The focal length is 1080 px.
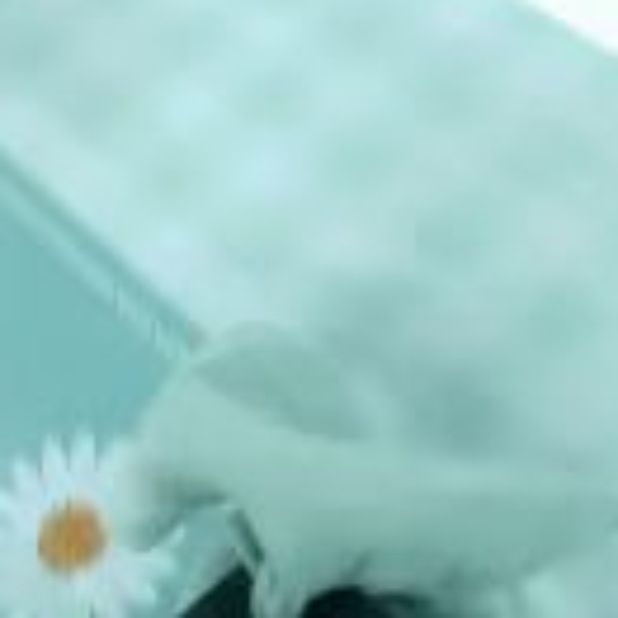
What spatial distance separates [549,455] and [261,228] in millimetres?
207

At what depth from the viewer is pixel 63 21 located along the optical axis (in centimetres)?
71.0

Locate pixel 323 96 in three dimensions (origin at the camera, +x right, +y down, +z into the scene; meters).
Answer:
(0.008, -0.124, 0.641)

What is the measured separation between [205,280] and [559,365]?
0.20 metres

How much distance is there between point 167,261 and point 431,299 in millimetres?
155

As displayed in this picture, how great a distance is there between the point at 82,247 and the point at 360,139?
17.4 centimetres

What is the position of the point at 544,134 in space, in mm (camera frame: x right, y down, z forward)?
(128, -94, 599)

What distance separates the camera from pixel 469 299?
563 mm

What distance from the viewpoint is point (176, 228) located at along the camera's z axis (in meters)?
0.63

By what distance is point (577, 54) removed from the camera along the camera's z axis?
620 mm

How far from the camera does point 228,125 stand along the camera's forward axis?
650 mm

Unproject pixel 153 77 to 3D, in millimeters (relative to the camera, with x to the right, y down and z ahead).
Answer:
(-97, -143, 678)

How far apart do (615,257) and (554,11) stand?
158mm

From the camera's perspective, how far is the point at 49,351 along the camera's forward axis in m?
0.61

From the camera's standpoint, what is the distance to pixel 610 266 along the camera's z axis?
554 mm

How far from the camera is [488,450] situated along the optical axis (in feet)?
1.72

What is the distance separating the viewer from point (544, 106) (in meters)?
0.61

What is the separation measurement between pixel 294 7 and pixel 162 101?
9.9 centimetres
